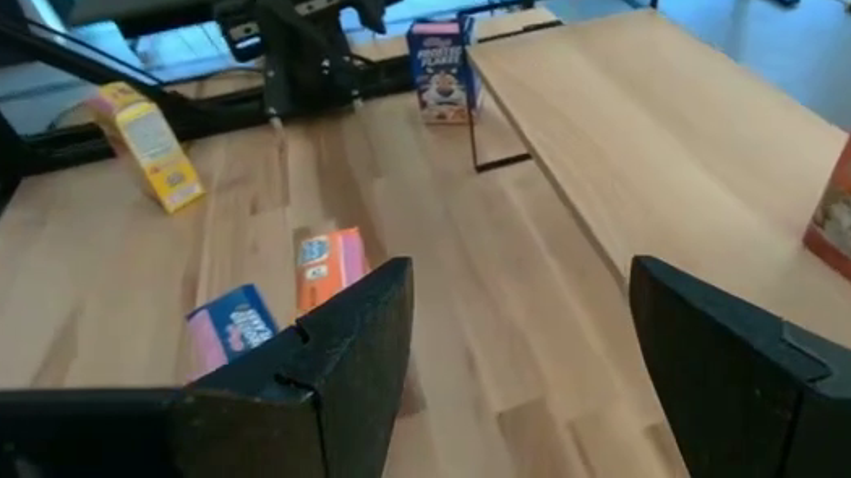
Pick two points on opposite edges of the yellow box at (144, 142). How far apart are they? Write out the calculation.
Actual size ≈ 14.2 cm
Edge pixels: (107, 84), (185, 205)
Size in pixels = sqrt((185 - 107)^2 + (205 - 84)^2) = 144 px
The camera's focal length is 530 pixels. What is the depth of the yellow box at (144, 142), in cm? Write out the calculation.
Depth = focal length * actual size / size in pixels = 530 * 14.2 / 144 = 52.3 cm
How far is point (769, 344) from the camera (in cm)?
6.7
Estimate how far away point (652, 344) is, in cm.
9.4
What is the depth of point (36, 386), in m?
0.417
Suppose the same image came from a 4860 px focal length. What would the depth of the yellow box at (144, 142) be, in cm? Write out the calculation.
Depth = focal length * actual size / size in pixels = 4860 * 14.2 / 144 = 479.2 cm
